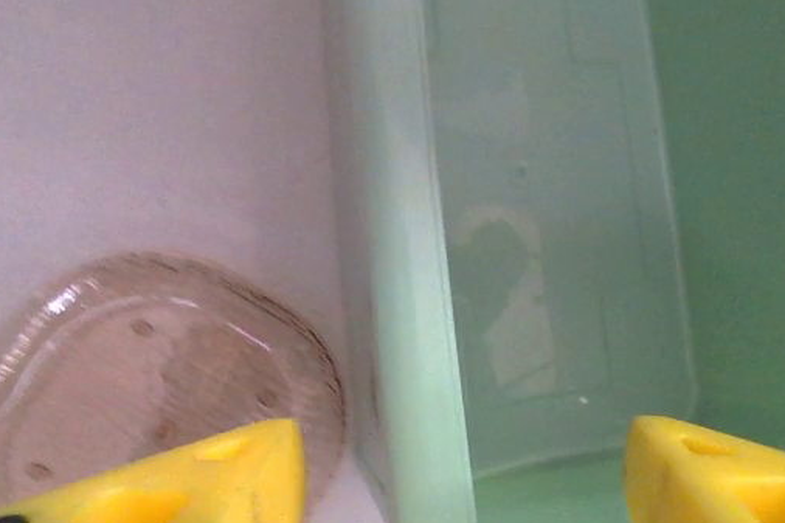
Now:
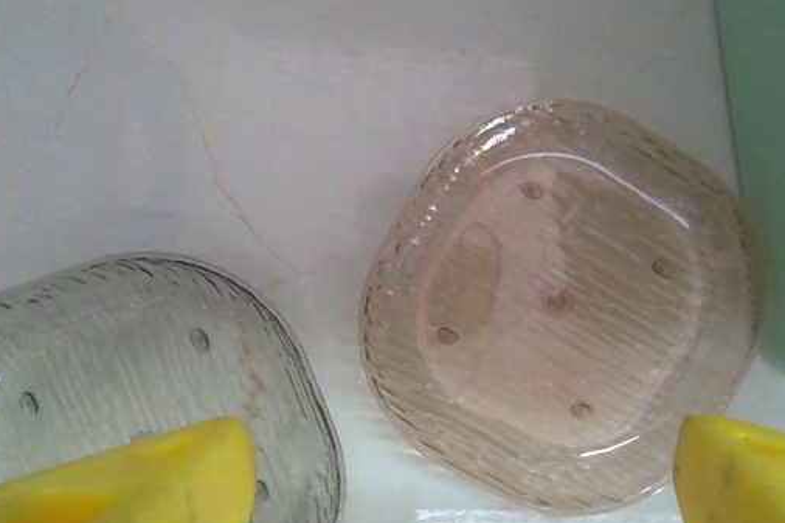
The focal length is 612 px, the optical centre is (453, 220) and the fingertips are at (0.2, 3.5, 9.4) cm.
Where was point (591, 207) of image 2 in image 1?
[201, 343]
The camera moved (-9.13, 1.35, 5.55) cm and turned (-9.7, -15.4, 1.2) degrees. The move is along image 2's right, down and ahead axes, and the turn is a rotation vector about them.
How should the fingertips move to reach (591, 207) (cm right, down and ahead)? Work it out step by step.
In image 1: (201, 343)
Lens distortion: small
With the camera's turn undone = (201, 343) rotated by (9.7, 15.4, -1.2) degrees = (383, 236)
Shift in x = 383 - 591 = -208 px
Pixels from centre = 383 - 453 = -70 px
Depth = (focal length · move right - pixels from centre · move ahead) / shift = (612 · (-9.13) - (-70) · 5.55) / (-208) = (-5587.56 - (-388.5)) / (-208) = -5199.06 / (-208) = 25.0 cm
Right of the camera = (x - centre x) · depth / focal length = (591 - 453) · 25.0 / 612 = 5.6 cm
Down from the camera = (y - centre y) · depth / focal length = (207 - 220) · 25.0 / 612 = -0.5 cm
Offset = (right, down, depth) - fingertips = (5.6, -0.5, 25.0) - (0.2, 3.5, 9.4) = (5.4, -4.0, 15.6) cm
Would closing now pinch that exact spot? no
